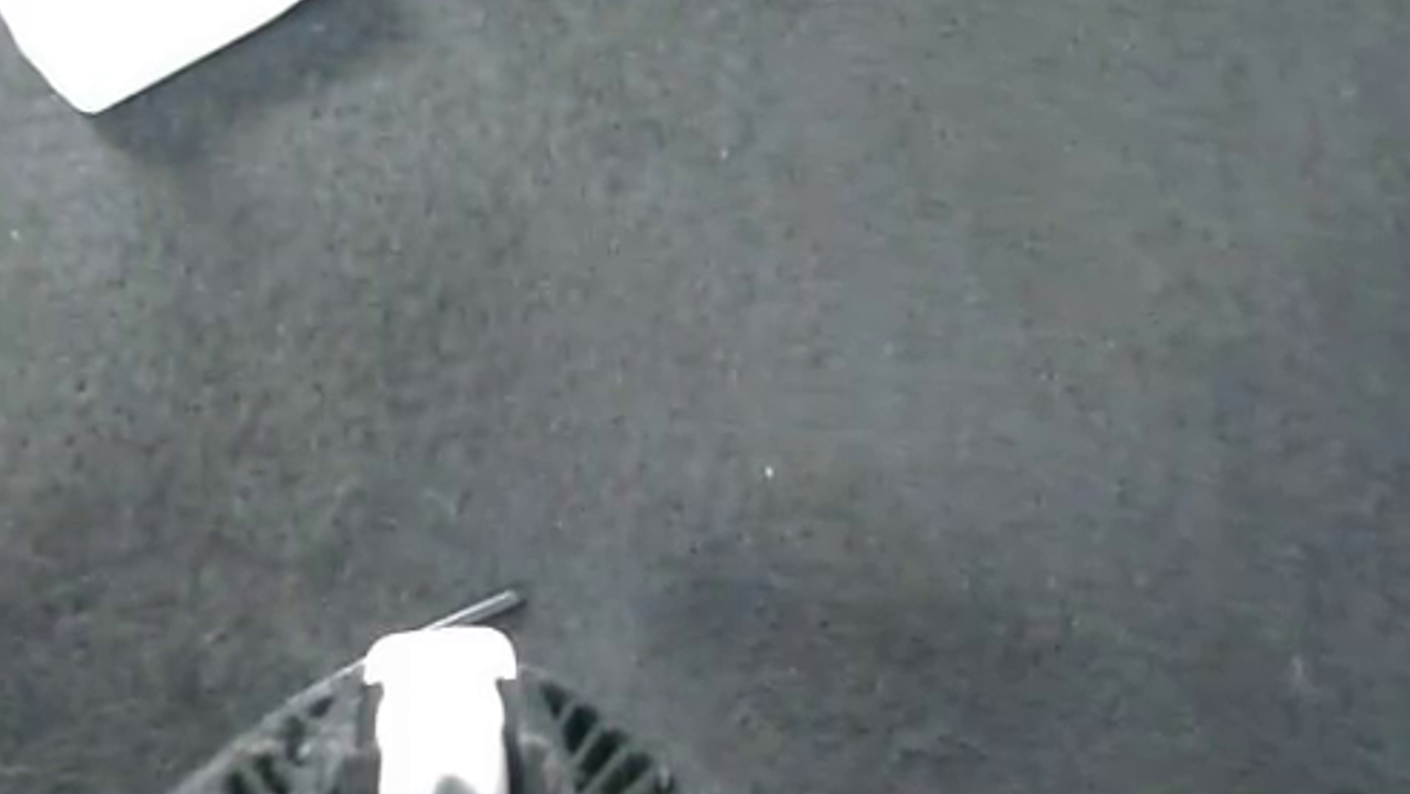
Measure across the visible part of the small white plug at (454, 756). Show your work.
Real size ≈ 1.2 cm
Edges: (379, 756), (505, 756)
Size in pixels = 505 - 379 = 126 px
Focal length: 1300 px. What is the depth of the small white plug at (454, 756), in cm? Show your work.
Distance from the camera = focal length × real size / size in pixels = 1300 × 1.2 / 126 = 12.4 cm
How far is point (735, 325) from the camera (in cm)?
18.7
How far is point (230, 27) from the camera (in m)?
0.194
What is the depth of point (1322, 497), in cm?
17.8
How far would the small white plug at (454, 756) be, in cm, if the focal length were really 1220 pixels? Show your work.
Distance from the camera = focal length × real size / size in pixels = 1220 × 1.2 / 126 = 11.6 cm
